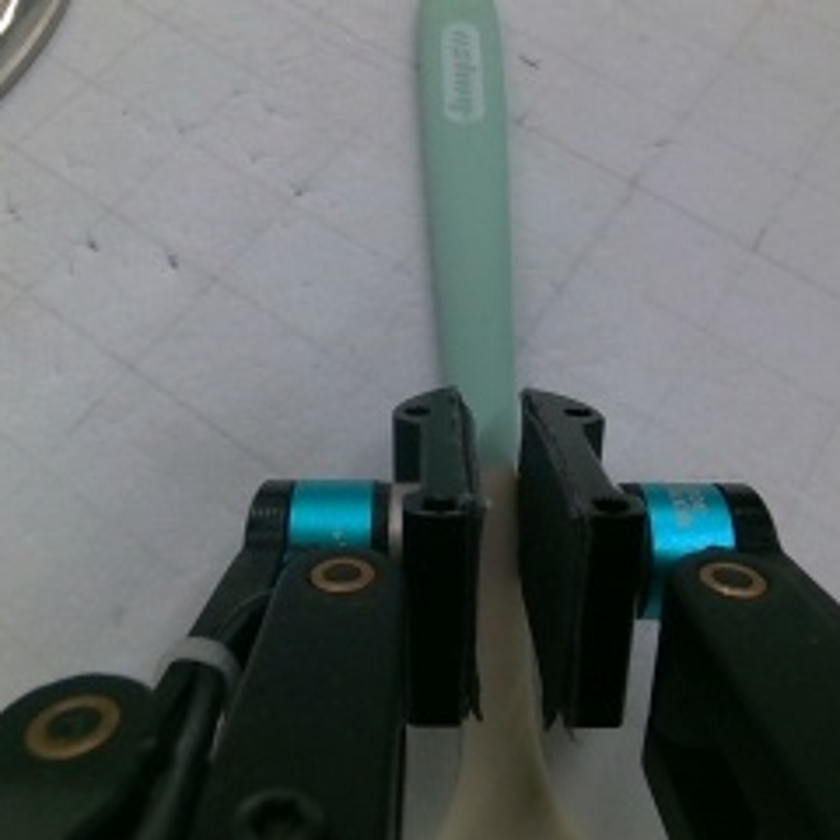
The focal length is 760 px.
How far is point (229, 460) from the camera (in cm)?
11.4
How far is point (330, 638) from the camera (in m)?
0.06
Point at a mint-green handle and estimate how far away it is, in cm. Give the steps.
Location: (463, 113)
Endpoints: (428, 234), (509, 231)
Apparent size = sqrt((509 - 428)**2 + (234 - 231)**2) = 81 px
Physical size ~ 1.4 cm
Depth = focal length * physical size / apparent size = 760 * 1.4 / 81 = 13.1 cm
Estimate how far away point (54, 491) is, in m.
0.11
